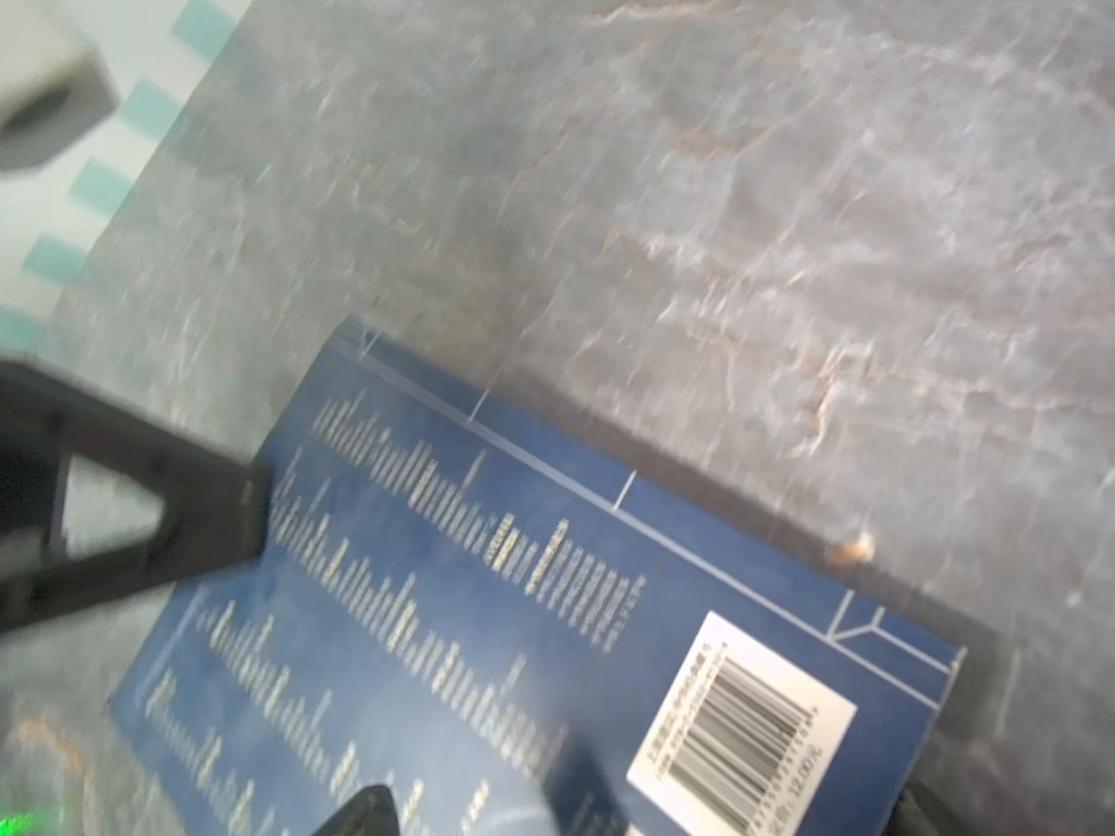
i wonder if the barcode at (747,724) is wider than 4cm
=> No
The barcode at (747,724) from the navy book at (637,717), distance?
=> Roughly 2.1cm
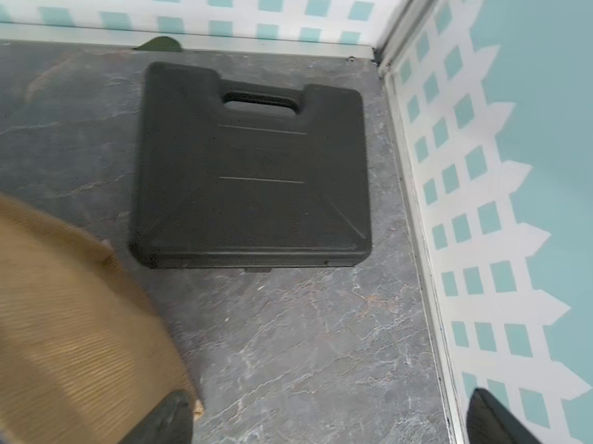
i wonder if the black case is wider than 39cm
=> No
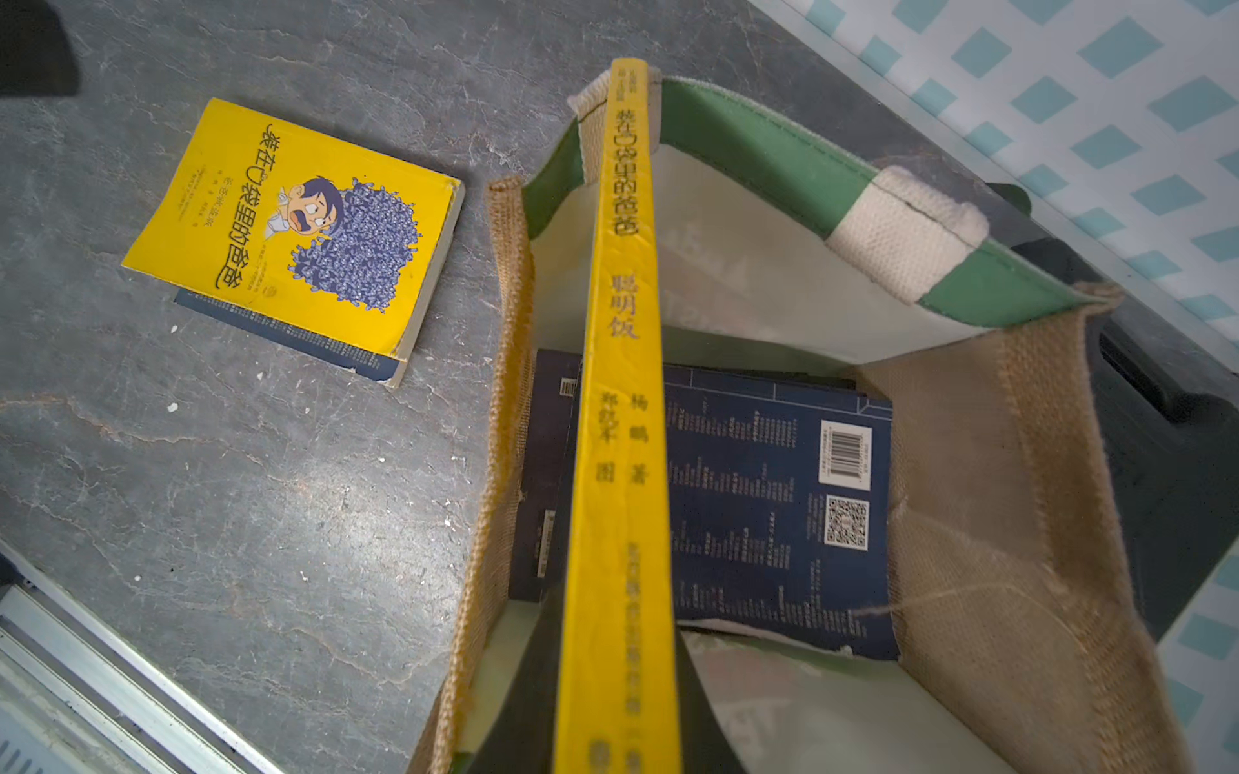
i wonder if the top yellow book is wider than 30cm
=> No
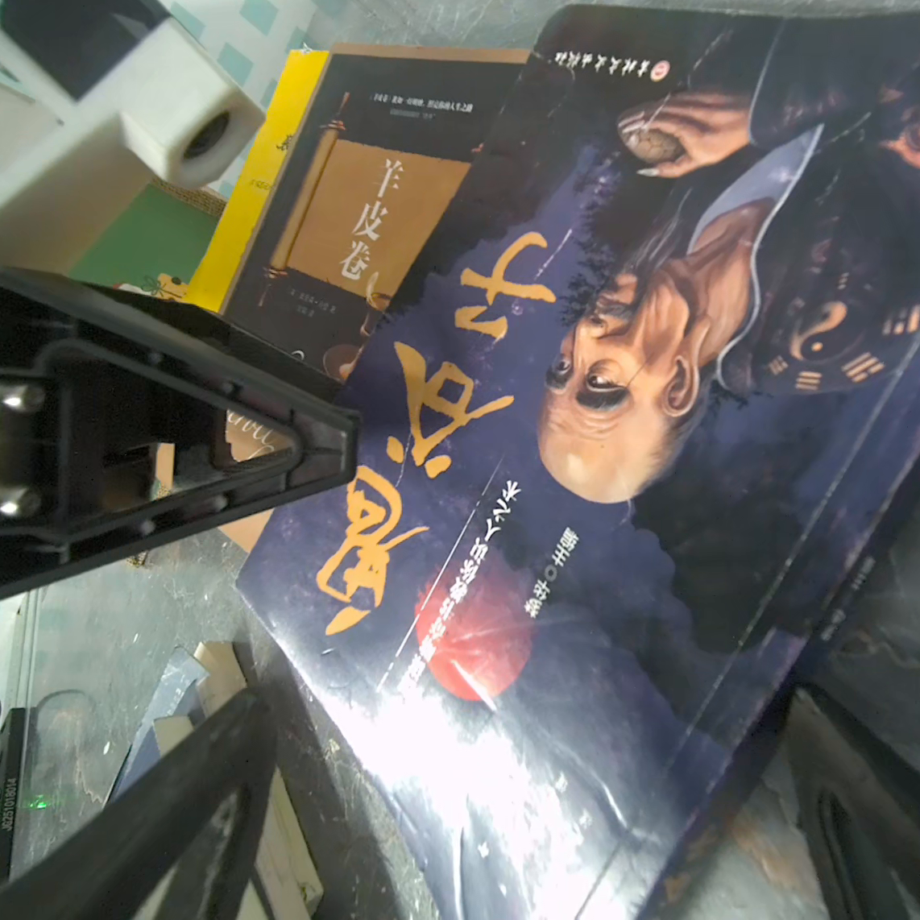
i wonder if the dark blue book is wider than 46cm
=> No
